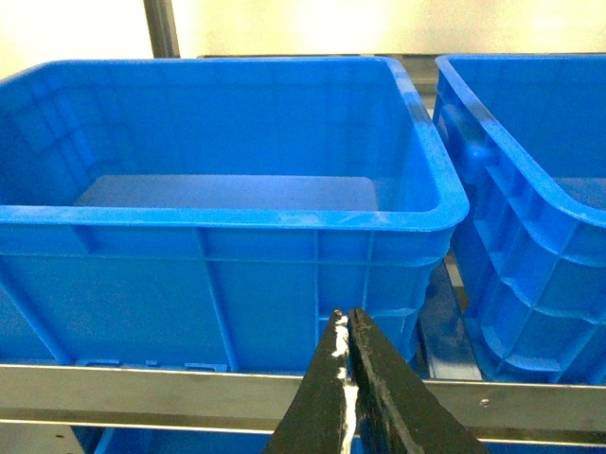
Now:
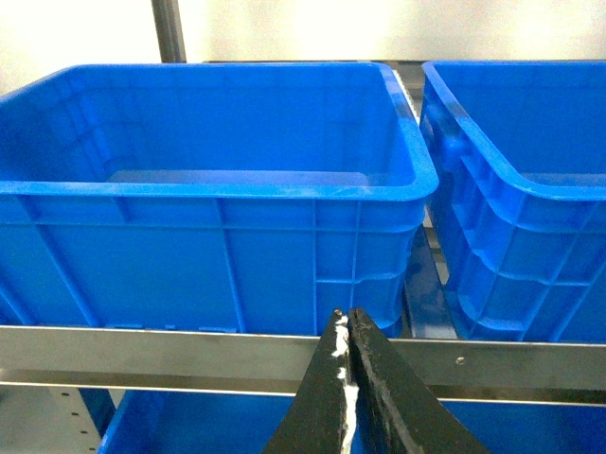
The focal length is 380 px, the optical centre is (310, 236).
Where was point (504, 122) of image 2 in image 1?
[524, 122]
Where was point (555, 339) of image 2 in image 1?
[596, 380]
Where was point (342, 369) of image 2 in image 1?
on the gripper
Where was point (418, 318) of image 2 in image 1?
[436, 354]
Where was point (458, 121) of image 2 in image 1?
[484, 126]
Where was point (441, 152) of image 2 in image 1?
[462, 161]
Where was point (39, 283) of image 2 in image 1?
out of view
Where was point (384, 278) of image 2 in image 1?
[399, 315]
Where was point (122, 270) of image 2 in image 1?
[91, 304]
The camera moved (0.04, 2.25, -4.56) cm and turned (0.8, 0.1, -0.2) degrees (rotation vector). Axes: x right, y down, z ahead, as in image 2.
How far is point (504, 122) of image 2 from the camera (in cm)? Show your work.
In image 1: (524, 122)
Lens distortion: small
Corrected for the turn = (524, 122) rotated by (-0.8, -0.1, 0.2) degrees = (523, 129)
Disparity in x = 523 − 504 = 19 px
Pixels from centre = 523 − 310 = 213 px
Depth = (focal length × move right − pixels from centre × move ahead) ÷ disparity = (380 × 0.04 − 213 × (-4.56)) ÷ 19 = (15.2 − (-971.28)) ÷ 19 = 986.48 ÷ 19 = 51.9 cm
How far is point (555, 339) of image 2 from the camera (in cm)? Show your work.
In image 1: (596, 380)
Lens distortion: small
Corrected for the turn = (596, 380) rotated by (-0.8, -0.1, 0.2) degrees = (596, 387)
Disparity in y = 387 − 339 = 48 px
Pixels from centre = 387 − 236 = 151 px
Depth = (focal length × move down − pixels from centre × move ahead) ÷ disparity = (380 × 2.25 − 151 × (-4.56)) ÷ 48 = (855 − (-688.56)) ÷ 48 = 1543.56 ÷ 48 = 32.2 cm
